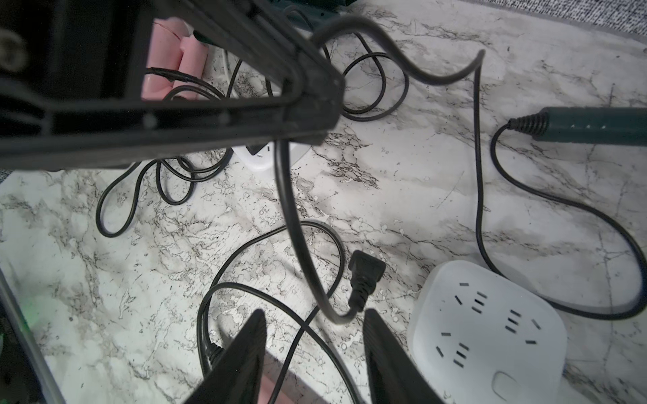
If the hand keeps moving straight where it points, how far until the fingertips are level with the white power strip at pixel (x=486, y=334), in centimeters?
5.6

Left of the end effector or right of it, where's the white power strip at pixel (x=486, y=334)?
right

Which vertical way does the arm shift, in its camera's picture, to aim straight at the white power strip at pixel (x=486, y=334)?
down

